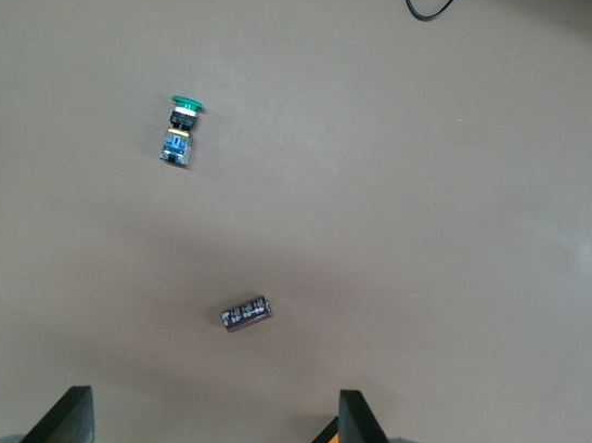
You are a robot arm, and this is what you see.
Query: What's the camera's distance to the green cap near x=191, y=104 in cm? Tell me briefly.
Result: Somewhere near 49.9 centimeters.
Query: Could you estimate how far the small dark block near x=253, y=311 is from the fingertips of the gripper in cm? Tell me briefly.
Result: I estimate 38.9 centimeters.
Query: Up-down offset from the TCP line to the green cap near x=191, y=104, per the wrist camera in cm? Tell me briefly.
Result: 19.0 centimeters up in the wrist view.
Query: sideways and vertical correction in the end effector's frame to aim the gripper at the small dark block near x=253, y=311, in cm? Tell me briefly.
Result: It's 2.1 centimeters to the right and 6.9 centimeters down.
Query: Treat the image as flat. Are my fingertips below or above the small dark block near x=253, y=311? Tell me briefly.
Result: In the image, the fingertips are below the small dark block near x=253, y=311.
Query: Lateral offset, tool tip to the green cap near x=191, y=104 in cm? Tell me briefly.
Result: It comes to 5.3 centimeters to the left.
